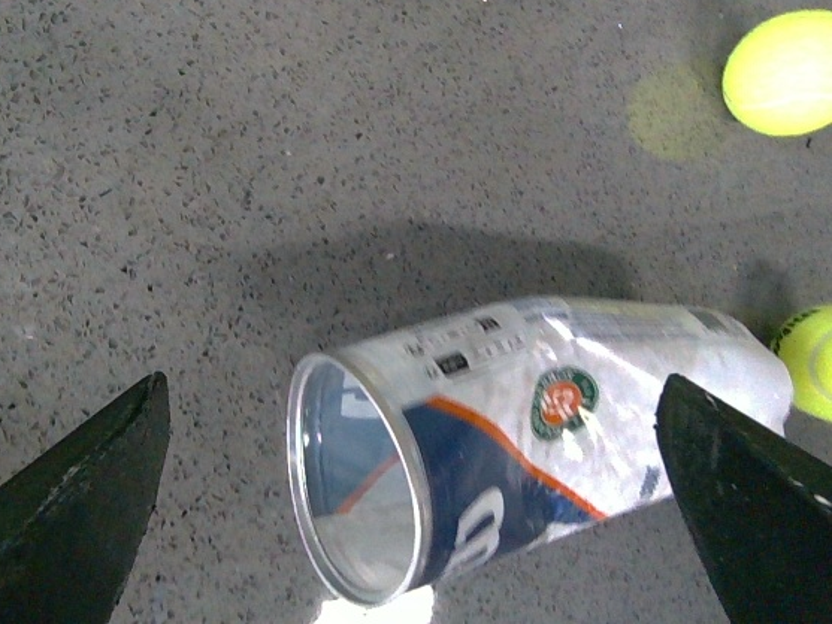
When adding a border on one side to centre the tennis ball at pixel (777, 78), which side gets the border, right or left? right
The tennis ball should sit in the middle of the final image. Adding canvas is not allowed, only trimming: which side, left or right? left
